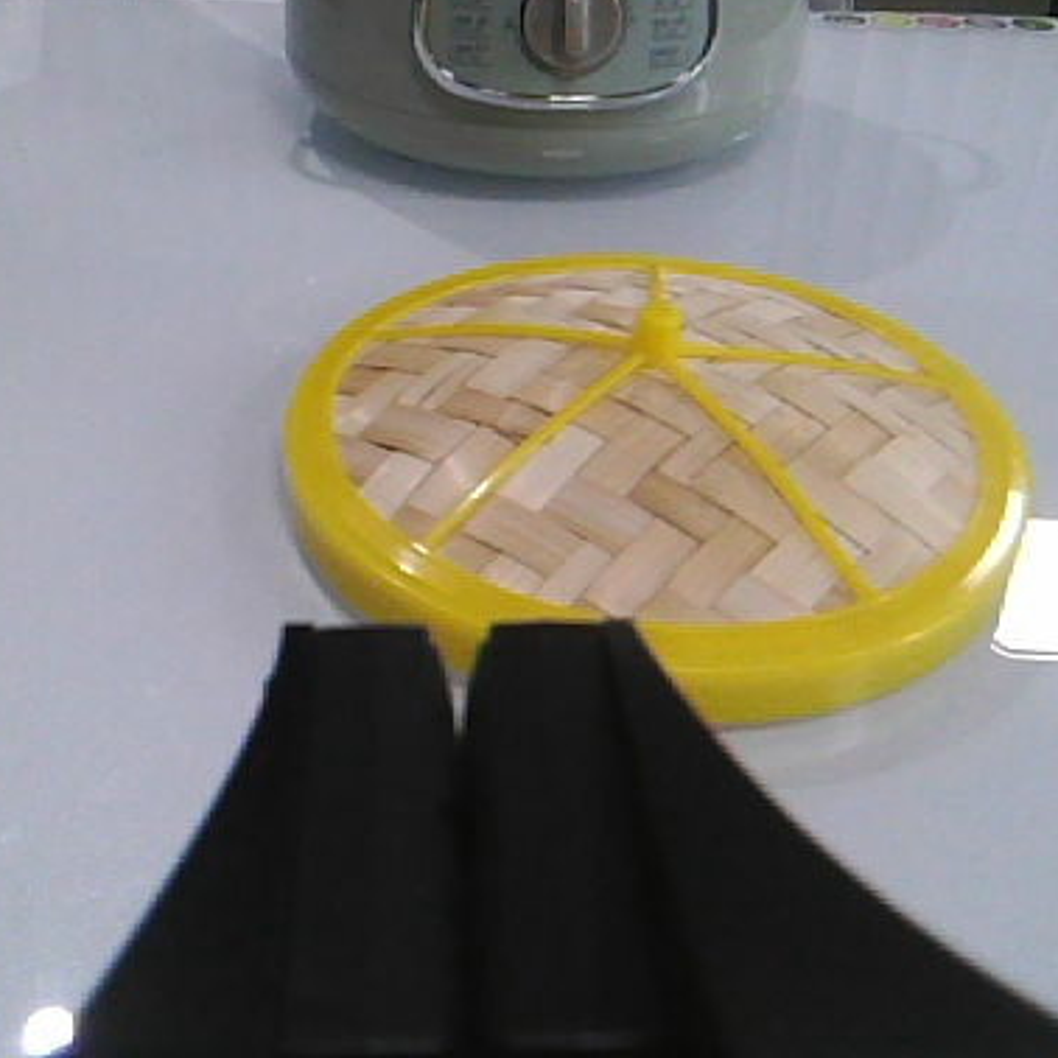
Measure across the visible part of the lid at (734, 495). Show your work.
Actual size: about 20.6 cm
Endpoints: (294, 404), (1012, 554)
Apparent size = sqrt((1012 - 294)^2 + (554 - 404)^2) = 734 px
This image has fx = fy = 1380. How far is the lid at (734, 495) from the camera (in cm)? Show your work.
Distance = focal length * actual size / apparent size = 1380 * 20.6 / 734 = 38.7 cm
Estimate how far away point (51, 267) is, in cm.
54.0
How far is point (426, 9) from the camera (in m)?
0.553
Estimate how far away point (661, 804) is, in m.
0.086
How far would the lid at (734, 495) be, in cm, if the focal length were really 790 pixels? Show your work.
Distance = focal length * actual size / apparent size = 790 * 20.6 / 734 = 22.2 cm
